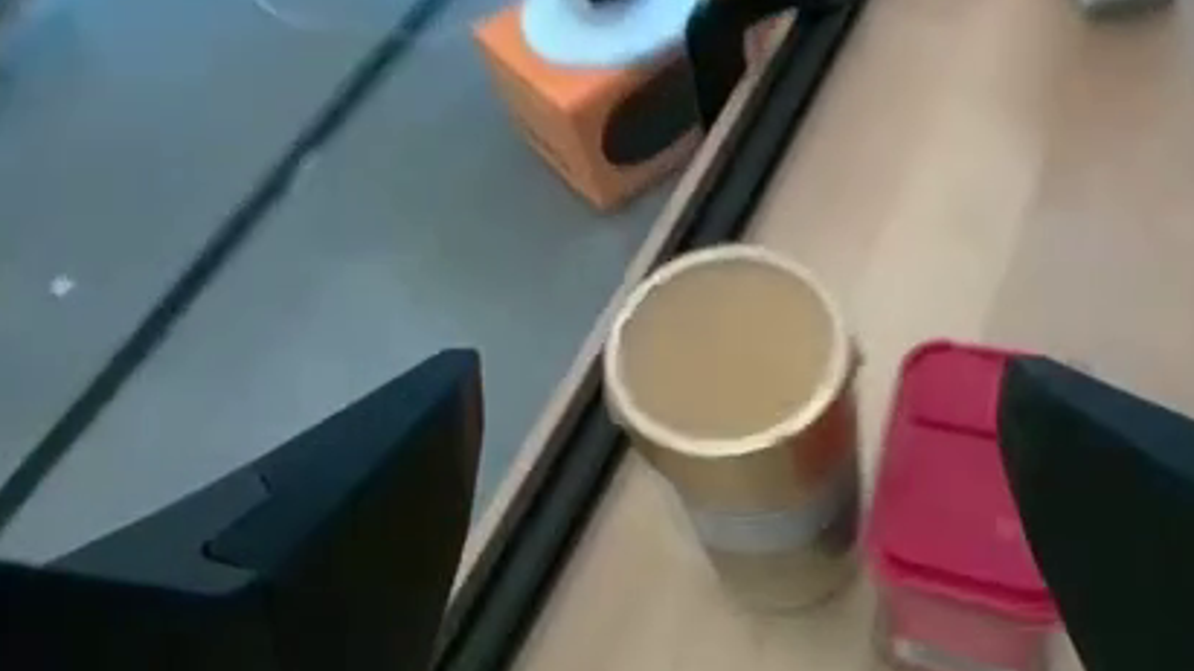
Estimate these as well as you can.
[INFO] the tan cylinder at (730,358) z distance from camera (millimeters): 229
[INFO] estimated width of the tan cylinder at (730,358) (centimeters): 5
